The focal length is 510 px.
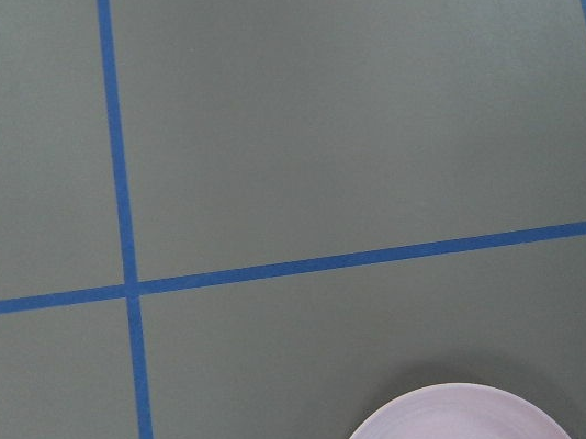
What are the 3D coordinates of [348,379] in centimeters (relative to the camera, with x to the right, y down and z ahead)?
(4.2, 12.1, 38.6)

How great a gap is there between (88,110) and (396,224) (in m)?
0.263

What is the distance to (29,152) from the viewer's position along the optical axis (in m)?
0.408

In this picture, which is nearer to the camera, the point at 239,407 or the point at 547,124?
the point at 239,407

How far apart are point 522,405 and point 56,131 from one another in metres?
0.410

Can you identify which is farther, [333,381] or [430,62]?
[430,62]

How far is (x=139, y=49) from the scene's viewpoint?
419 mm

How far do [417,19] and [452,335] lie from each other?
25.9cm

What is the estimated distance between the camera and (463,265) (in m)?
0.397

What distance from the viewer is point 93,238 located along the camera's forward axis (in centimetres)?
39.9

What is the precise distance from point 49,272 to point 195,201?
0.124 m

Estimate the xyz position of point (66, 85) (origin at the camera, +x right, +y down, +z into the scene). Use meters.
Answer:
(-0.184, -0.109, 0.415)

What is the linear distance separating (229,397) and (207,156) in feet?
0.614

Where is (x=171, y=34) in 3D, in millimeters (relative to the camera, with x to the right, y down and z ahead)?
(-100, -152, 421)

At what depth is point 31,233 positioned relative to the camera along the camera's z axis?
399 mm

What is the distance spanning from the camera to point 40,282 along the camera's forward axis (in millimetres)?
394

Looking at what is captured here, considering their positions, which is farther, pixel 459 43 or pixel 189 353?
pixel 459 43

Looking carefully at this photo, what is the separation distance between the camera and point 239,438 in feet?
1.248

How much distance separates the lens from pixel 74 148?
408 mm

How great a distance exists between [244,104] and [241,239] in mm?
110

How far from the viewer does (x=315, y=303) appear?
39.3 cm
